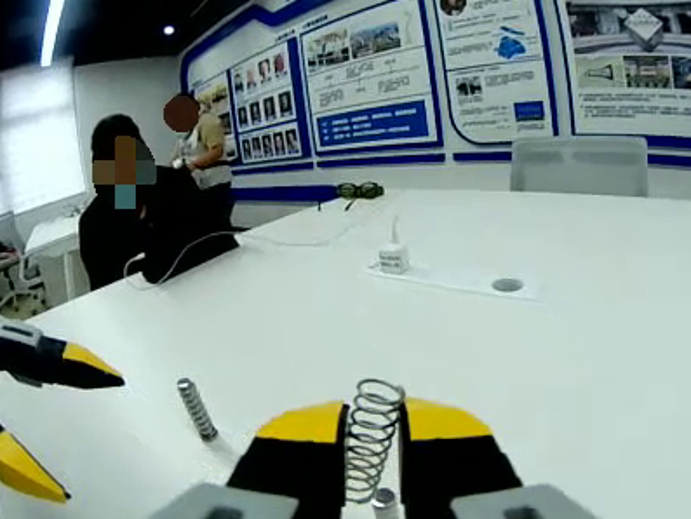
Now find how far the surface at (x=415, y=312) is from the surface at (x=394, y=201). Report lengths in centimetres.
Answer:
66.1
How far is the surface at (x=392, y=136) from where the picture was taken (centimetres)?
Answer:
246.9
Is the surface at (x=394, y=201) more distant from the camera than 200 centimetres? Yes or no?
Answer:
No
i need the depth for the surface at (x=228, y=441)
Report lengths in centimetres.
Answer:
26.0
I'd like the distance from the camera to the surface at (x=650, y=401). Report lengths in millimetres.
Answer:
196
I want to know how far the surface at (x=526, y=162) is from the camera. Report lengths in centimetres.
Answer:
96.1
